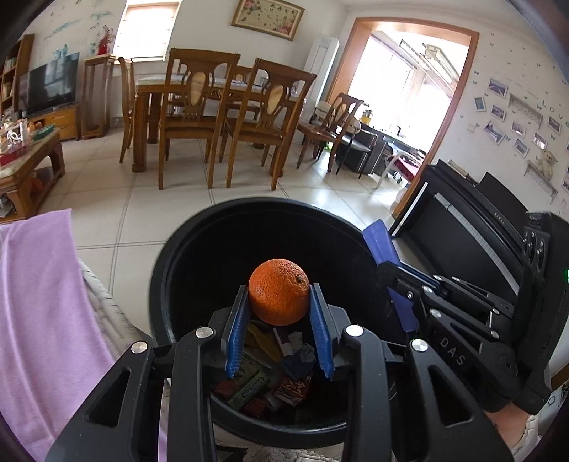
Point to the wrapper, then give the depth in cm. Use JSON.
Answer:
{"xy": [299, 362], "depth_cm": 35.0}

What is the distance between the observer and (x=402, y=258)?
5.371ft

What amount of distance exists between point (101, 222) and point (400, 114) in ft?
16.13

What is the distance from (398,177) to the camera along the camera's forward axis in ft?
11.06

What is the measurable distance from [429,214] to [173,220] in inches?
78.34

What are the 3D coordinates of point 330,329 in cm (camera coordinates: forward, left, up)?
(8.1, -2.0, -3.7)

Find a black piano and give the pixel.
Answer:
(473, 242)

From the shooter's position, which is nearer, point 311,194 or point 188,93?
point 188,93

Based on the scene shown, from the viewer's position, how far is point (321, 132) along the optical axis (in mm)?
2295

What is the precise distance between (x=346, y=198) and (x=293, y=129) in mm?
940

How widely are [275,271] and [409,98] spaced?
5006 mm

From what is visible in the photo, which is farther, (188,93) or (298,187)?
(298,187)

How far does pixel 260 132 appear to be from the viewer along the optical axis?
4.918 ft

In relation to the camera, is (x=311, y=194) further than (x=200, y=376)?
Yes

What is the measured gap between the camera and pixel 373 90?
2995 millimetres

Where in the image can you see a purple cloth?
(39, 302)

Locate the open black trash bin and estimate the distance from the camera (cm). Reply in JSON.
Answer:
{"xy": [185, 249], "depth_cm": 18.8}

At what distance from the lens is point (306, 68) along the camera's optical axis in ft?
8.12

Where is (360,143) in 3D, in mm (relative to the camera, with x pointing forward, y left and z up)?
(2505, -1030, 1203)

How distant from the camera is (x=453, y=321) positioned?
0.09m

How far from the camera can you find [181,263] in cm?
18.1
